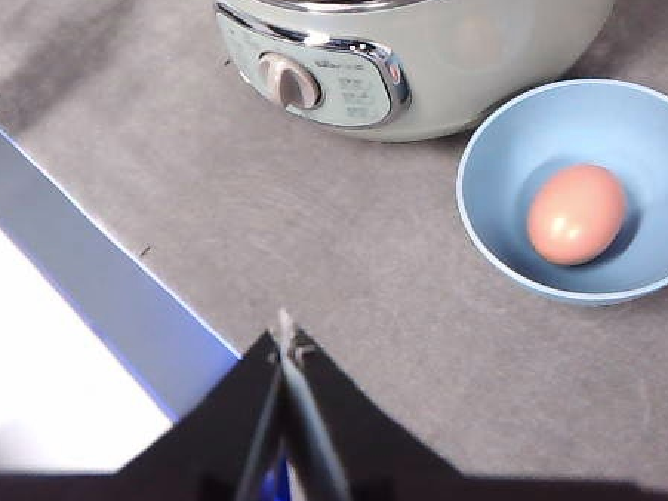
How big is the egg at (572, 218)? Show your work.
Actual span ≈ 5.5 cm
Endpoints: (538, 253), (615, 176)
Apparent span = sqrt((615 - 538)^2 + (253 - 176)^2) = 109 px
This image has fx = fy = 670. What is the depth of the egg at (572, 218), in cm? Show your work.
Distance = focal length * actual span / apparent span = 670 * 5.5 / 109 = 33.8 cm
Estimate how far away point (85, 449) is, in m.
0.41
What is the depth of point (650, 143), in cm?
35.1
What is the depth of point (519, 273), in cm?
35.0
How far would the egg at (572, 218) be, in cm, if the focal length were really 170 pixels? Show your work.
Distance = focal length * actual span / apparent span = 170 * 5.5 / 109 = 8.6 cm
